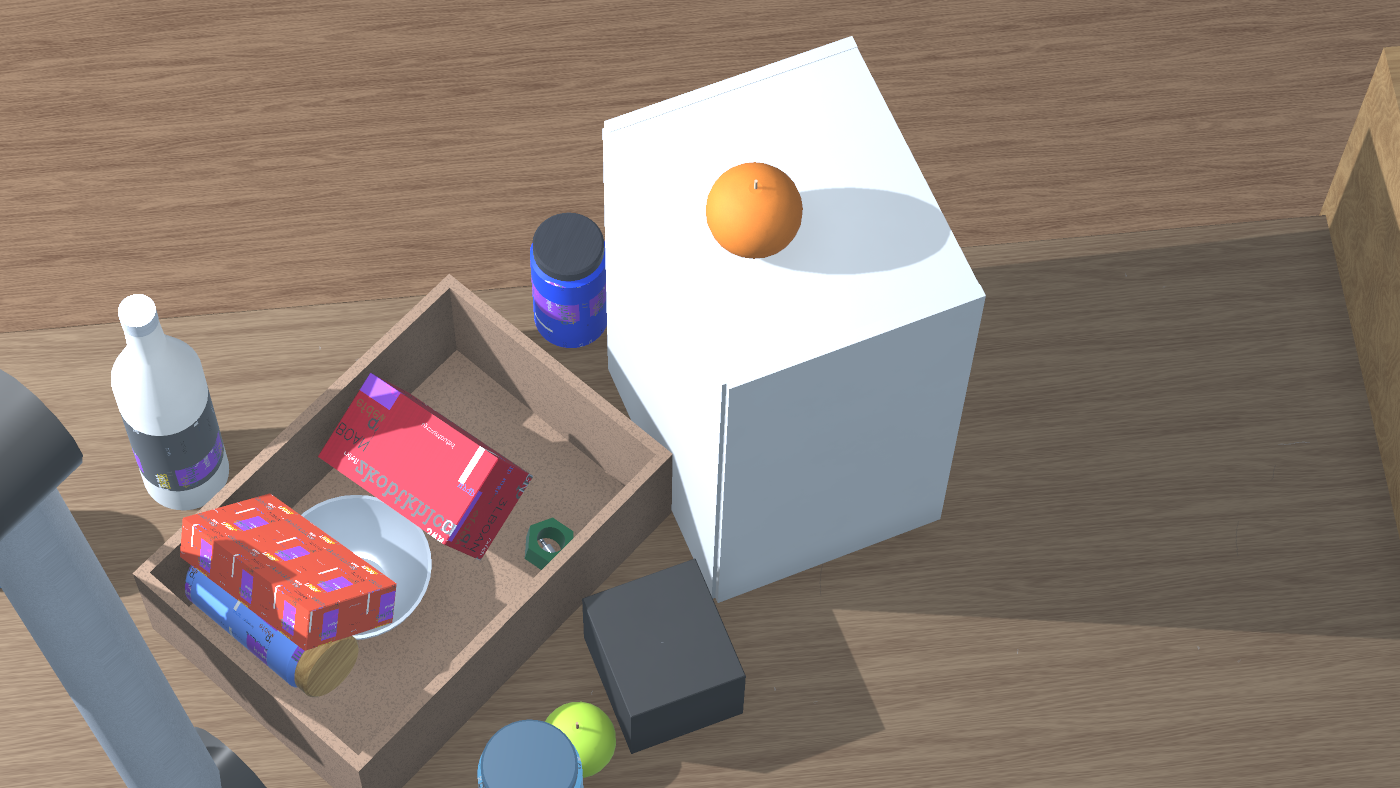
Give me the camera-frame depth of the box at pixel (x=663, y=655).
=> 2.61 metres from the camera.
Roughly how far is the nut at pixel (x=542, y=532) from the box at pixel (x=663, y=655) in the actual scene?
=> It comes to 0.19 metres.
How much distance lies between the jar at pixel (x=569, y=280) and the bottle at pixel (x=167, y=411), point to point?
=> The distance is about 0.37 metres.
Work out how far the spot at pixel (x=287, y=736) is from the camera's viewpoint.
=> Approximately 2.63 metres.
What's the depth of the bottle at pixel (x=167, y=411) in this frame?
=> 2.59 metres from the camera.
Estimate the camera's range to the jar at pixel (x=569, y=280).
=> Around 2.72 metres.
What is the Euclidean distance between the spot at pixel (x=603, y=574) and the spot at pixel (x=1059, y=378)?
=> Straight line: 0.45 metres.
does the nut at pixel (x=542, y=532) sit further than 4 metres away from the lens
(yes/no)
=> no
